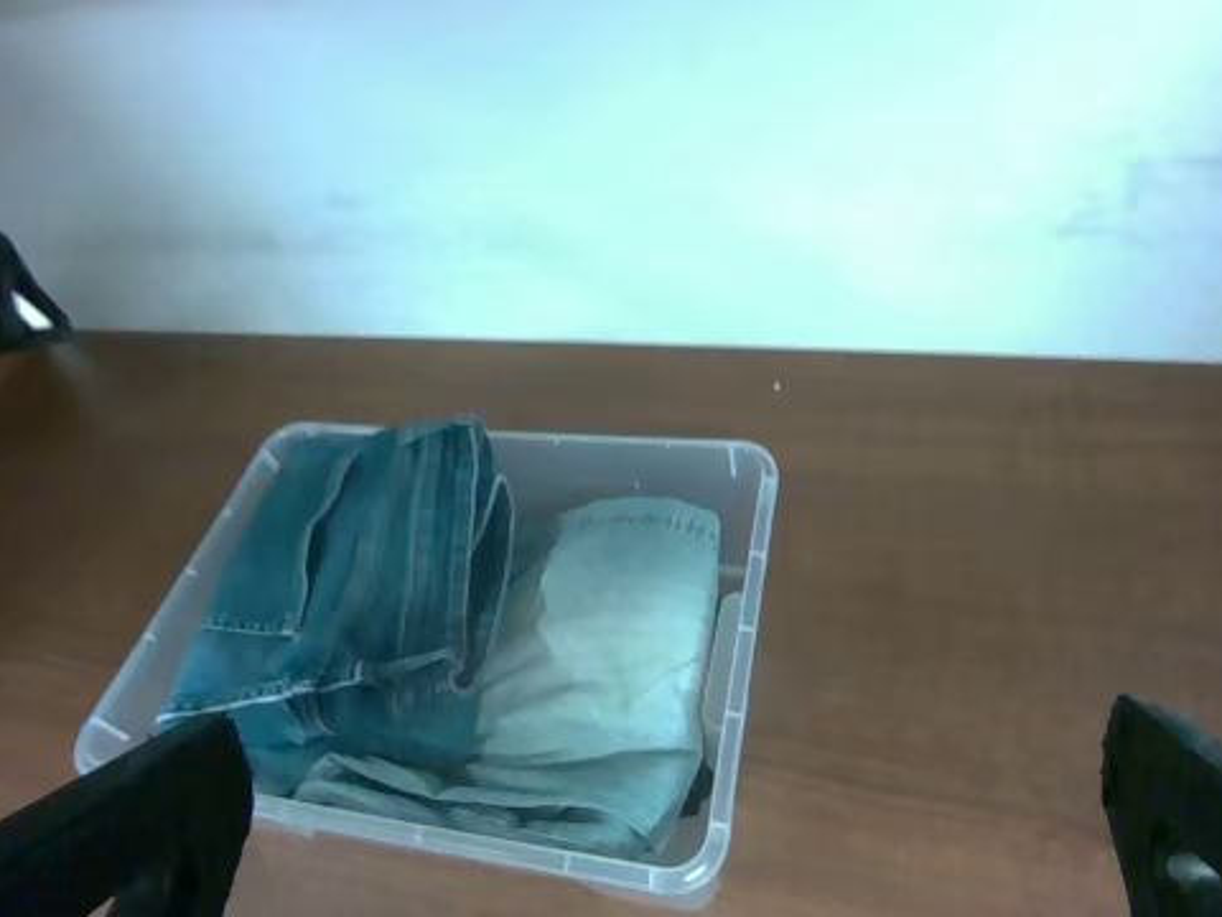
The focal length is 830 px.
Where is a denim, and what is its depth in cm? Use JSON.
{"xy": [334, 653], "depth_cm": 49.7}
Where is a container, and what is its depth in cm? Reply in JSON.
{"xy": [566, 469], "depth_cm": 60.9}
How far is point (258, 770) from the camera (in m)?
0.49
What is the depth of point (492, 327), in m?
0.87
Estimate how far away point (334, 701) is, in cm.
49.0
